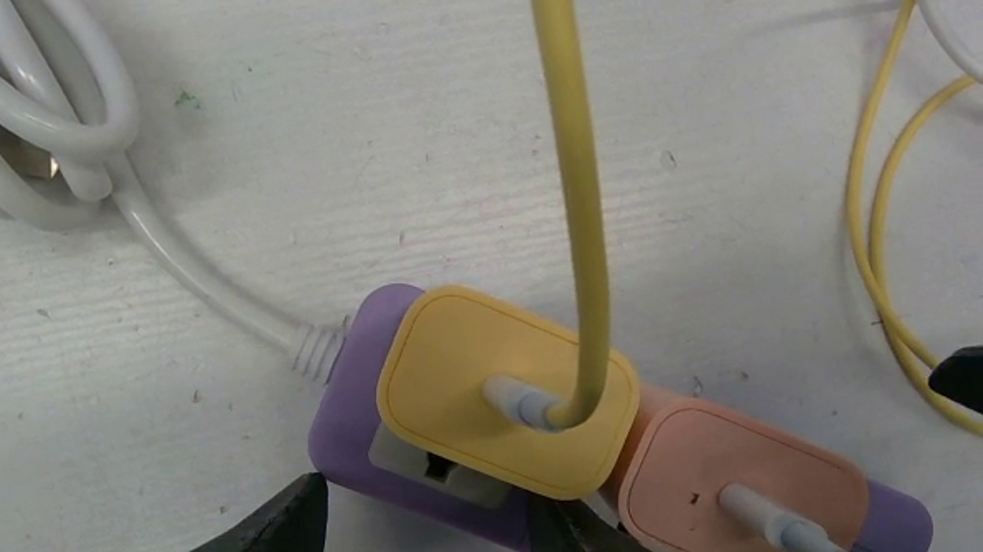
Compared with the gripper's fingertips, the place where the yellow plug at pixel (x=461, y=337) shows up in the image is higher.
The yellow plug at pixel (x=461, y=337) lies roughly 2.2 inches from the fingertips.
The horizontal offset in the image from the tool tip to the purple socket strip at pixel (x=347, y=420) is 0.6 inches left.
